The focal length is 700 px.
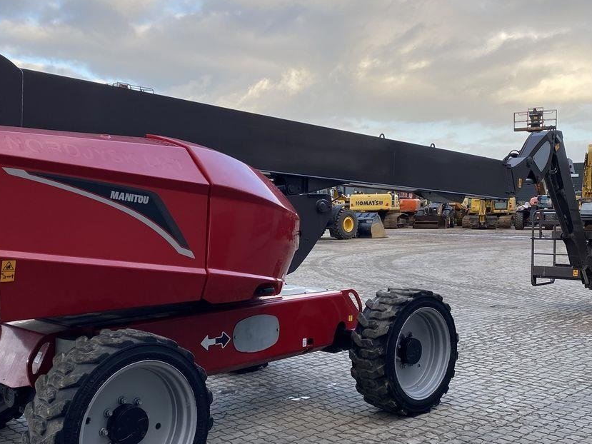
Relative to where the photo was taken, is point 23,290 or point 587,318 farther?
point 587,318

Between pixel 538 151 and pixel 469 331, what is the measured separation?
2.40 m

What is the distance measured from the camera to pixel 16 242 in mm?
3195

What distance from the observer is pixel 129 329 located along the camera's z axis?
3.59 meters

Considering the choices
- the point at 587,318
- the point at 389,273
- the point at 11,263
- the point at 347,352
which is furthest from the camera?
the point at 389,273

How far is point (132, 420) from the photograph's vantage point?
138 inches

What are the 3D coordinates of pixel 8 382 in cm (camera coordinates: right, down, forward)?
(-161, 90, 382)

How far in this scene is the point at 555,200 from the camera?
9.02m

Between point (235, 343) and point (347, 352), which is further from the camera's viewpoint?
point (347, 352)

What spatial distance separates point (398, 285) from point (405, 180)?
8.22 m

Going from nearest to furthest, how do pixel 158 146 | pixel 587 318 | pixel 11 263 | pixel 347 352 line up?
pixel 11 263
pixel 158 146
pixel 347 352
pixel 587 318

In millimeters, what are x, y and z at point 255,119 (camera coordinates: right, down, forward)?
(-283, -705, 4907)

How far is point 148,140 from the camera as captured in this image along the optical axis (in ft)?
13.1

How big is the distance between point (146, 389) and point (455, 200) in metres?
3.94

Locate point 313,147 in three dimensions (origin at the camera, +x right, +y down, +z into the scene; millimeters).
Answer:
(131, -555, 5324)

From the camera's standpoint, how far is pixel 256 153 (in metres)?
4.92

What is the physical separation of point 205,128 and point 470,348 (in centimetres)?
453

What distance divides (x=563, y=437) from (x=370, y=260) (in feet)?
47.4

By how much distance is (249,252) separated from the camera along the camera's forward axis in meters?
4.25

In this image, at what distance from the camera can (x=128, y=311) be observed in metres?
4.20

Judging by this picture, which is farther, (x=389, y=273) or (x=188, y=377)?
(x=389, y=273)

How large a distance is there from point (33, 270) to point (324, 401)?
3.07m

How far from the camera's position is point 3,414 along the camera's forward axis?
190 inches
